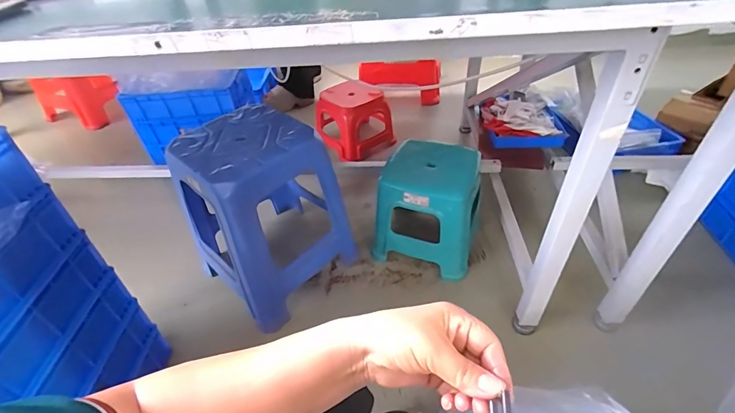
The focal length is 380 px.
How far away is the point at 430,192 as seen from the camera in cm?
91.4

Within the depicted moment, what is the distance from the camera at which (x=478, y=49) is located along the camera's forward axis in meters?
0.464

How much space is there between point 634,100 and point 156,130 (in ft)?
4.972

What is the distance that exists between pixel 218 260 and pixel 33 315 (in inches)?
17.09

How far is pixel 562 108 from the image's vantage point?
148.4 cm

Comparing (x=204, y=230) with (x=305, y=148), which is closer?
(x=305, y=148)

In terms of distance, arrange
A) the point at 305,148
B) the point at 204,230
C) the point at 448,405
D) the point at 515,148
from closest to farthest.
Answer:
the point at 448,405 → the point at 305,148 → the point at 204,230 → the point at 515,148

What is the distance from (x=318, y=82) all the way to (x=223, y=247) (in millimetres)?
1142

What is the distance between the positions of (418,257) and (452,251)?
0.096 meters

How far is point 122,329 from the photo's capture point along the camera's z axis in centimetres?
76.3

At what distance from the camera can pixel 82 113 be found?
1.959m

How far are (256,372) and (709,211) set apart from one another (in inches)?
53.01

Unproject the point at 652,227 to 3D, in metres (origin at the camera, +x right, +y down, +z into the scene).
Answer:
(0.549, 0.041, 0.721)

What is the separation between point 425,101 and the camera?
5.791 ft

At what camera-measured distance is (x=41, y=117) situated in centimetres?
205.2

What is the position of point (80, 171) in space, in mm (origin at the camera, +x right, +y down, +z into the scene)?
(-1000, -121, 1309)

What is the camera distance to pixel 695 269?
105.9 cm

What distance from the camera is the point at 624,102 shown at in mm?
521

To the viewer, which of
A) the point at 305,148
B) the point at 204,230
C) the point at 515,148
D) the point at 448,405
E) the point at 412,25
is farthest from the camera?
the point at 515,148

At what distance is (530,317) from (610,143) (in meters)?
0.482

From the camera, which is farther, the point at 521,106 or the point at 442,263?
the point at 521,106

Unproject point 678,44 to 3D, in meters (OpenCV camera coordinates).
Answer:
(1.436, -0.750, 1.733)
